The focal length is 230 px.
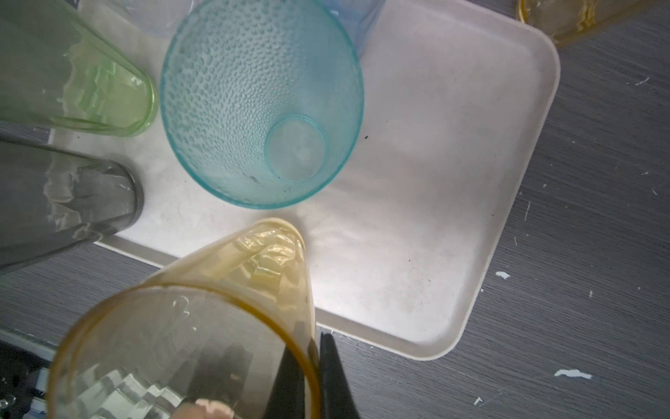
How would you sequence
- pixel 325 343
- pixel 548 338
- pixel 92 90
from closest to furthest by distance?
pixel 325 343, pixel 92 90, pixel 548 338

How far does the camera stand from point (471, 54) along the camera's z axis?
18.8cm

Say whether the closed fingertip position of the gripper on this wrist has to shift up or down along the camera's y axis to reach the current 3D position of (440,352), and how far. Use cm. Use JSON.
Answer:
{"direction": "down", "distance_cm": 6.3}

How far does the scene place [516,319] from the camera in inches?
8.35

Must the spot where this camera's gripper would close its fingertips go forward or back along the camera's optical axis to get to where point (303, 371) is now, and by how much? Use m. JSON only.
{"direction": "back", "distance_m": 0.027}

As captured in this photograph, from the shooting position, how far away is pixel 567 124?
0.197 metres

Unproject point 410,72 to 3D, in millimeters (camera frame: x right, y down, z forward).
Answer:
(69, -104, 189)

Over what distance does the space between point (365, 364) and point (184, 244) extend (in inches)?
7.51

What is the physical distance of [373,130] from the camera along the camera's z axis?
0.634 ft

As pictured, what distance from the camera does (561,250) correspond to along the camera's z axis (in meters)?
0.206

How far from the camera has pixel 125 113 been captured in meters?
0.173

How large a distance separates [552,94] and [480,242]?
12.5 cm

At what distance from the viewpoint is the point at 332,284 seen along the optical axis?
0.677 ft

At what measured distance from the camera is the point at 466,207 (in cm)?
20.0

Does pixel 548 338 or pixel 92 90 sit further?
pixel 548 338

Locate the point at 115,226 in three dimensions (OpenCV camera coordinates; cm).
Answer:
(-16.0, 1.1, 18.0)

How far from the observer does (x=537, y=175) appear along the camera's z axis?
201 mm

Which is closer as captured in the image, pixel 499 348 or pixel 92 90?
pixel 92 90

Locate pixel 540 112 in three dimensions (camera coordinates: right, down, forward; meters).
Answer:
(0.177, -0.075, 0.193)

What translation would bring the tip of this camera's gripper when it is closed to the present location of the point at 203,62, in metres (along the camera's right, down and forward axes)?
(-0.048, -0.105, -0.003)

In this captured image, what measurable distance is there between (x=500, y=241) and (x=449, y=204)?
5.7 cm

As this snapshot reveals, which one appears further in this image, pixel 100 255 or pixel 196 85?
pixel 100 255

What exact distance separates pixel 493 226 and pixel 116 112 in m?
0.303

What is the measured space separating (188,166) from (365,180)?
0.139 m

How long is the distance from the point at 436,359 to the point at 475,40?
10.10 inches

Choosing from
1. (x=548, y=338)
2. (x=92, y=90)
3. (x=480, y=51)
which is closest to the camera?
(x=92, y=90)

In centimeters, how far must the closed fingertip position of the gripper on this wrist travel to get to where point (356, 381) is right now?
15.9
